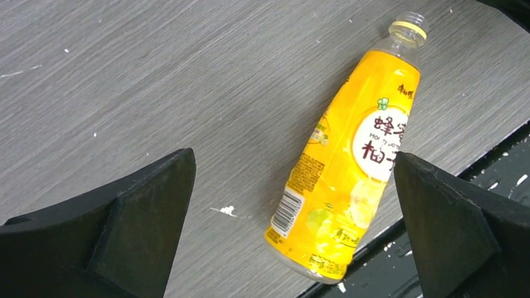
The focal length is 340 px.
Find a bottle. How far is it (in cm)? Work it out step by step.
Pixel: (340, 173)
Edges: (299, 272), (410, 12)
Span in the image = sqrt((410 - 299)**2 + (272 - 12)**2) = 283 px
Real span ~ 21.4 cm
Distance = focal length * real span / span in the image = 340 * 21.4 / 283 = 25.7 cm
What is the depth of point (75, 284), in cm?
7.0
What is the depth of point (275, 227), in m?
0.250
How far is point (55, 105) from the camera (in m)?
0.280
